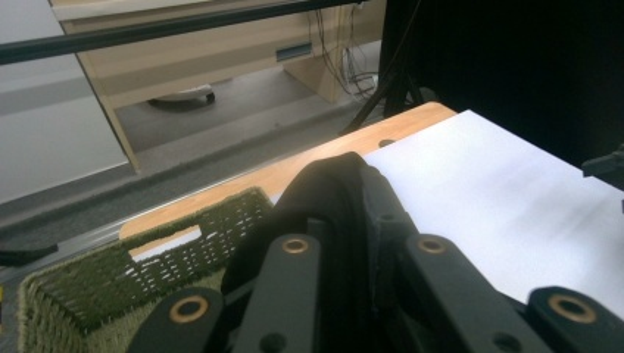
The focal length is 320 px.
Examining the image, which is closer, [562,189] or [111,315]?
[111,315]

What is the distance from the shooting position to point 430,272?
0.06 m

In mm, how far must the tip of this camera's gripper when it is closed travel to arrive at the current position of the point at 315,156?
565

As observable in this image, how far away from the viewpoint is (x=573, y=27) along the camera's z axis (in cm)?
109.1

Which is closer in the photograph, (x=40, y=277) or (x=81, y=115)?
(x=40, y=277)

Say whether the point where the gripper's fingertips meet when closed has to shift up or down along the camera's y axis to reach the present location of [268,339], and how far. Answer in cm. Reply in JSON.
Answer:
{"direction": "down", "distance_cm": 1.7}

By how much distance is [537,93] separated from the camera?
4.145ft

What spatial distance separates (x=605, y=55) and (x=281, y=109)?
145.5 cm

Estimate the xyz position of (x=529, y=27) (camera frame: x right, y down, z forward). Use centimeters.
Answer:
(83.1, -57.4, 121.4)

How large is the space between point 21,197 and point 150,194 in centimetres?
50.0

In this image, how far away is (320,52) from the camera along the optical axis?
1723mm

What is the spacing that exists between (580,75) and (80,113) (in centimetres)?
185.4

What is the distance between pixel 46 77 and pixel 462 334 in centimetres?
147.4

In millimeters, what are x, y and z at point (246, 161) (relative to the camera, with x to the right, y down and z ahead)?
(-326, -78, 1581)

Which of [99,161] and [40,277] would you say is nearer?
[40,277]

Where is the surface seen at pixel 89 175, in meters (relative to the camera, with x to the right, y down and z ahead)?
(-0.982, -0.004, 1.394)

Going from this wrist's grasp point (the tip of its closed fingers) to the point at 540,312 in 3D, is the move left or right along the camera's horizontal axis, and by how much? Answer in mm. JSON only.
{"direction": "right", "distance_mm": 31}

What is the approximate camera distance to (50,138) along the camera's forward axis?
1.23m

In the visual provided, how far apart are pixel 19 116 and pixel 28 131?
63mm

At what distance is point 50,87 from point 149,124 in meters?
0.66

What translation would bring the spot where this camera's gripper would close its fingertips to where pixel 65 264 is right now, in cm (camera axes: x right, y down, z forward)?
(-26.4, 8.2, 21.2)

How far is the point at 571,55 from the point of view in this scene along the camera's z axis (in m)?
1.12

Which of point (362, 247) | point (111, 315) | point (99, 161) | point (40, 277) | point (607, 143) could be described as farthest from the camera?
point (99, 161)

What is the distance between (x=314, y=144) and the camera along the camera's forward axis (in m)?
1.69

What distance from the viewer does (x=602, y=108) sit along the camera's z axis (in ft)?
3.57

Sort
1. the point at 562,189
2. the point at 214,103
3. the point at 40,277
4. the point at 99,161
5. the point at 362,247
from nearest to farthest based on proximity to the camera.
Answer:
1. the point at 362,247
2. the point at 40,277
3. the point at 562,189
4. the point at 99,161
5. the point at 214,103

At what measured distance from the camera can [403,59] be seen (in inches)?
63.19
